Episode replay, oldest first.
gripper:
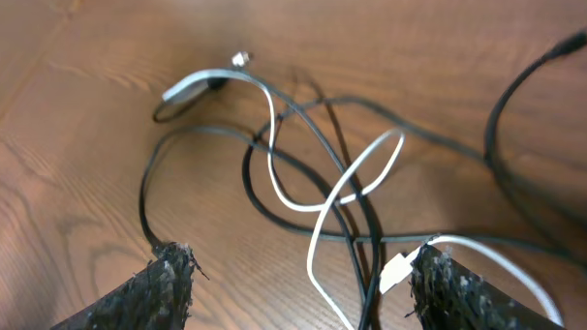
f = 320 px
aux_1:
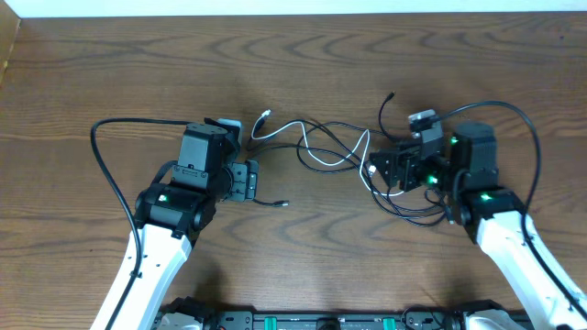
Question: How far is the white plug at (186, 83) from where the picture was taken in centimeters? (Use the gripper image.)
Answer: About 40.8 centimetres

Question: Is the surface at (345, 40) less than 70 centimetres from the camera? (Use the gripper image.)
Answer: Yep

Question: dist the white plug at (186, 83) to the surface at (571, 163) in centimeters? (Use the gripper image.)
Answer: About 39.3 centimetres

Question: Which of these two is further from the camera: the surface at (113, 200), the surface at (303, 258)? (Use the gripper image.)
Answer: The surface at (113, 200)

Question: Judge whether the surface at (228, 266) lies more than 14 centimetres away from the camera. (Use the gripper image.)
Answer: Yep

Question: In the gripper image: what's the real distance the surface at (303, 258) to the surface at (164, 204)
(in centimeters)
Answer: About 18.2 centimetres

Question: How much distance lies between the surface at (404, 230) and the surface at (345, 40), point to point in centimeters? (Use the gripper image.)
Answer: About 19.4 centimetres

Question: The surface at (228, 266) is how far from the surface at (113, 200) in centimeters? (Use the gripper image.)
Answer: About 20.9 centimetres

